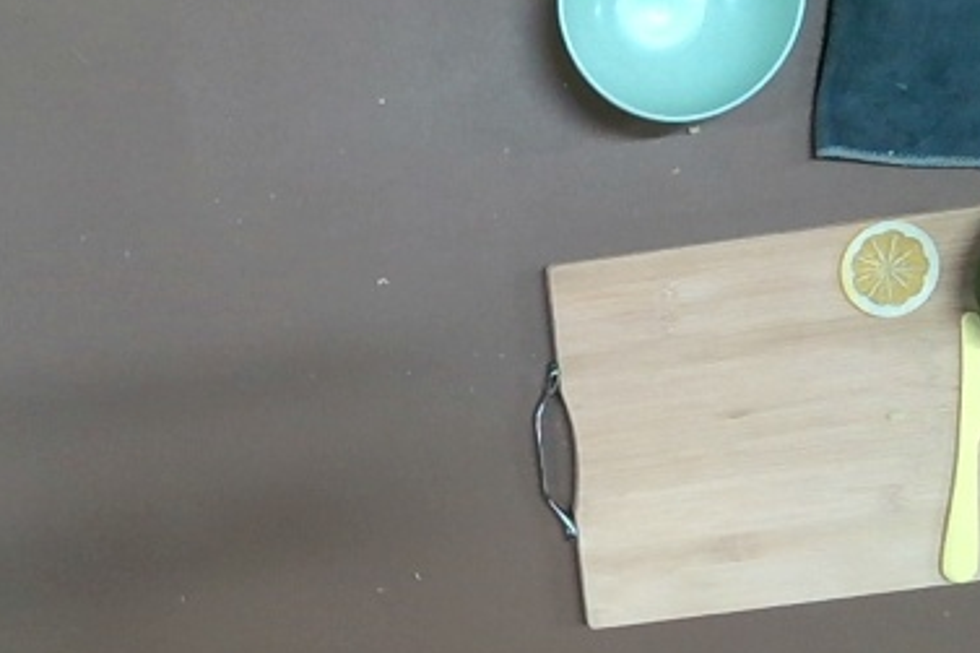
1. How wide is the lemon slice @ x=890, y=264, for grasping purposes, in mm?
Looks like 58 millimeters.
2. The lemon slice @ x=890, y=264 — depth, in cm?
Close to 60.5 centimeters.
